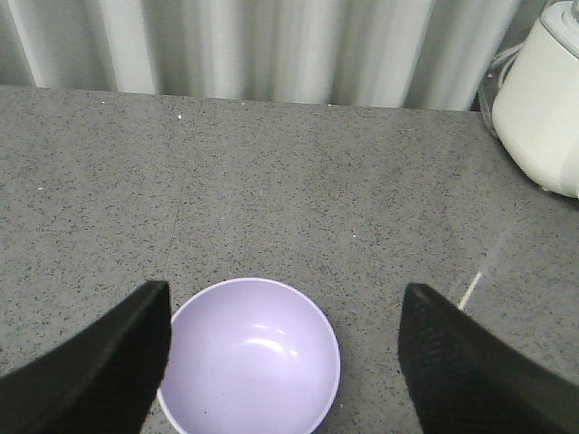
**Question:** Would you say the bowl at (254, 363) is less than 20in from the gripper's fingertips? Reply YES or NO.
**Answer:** YES

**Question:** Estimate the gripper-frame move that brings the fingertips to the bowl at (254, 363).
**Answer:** 1.0in left, 7.3in down, 7.8in forward

